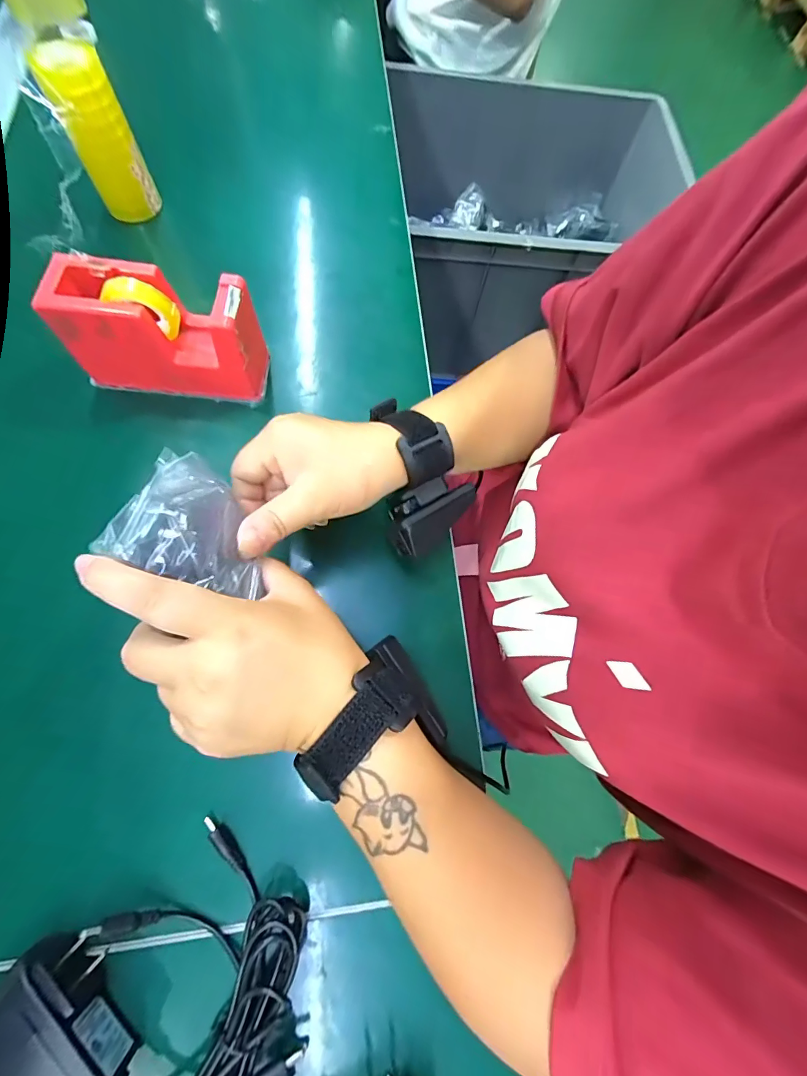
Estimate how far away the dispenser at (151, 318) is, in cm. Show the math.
Edges: (37, 313), (266, 343)
True size ≈ 17.0 cm
Apparent size = √((266 - 37)² + (343 - 313)²) = 231 px
Focal length ≈ 410 px
Depth = focal length · true size / apparent size = 410 · 17.0 / 231 = 30.2 cm
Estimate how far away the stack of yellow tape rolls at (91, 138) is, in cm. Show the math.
Edges: (52, 37), (145, 222)
True size ≈ 17.7 cm
Apparent size = √((145 - 52)² + (222 - 37)²) = 207 px
Depth = focal length · true size / apparent size = 410 · 17.7 / 207 = 35.1 cm
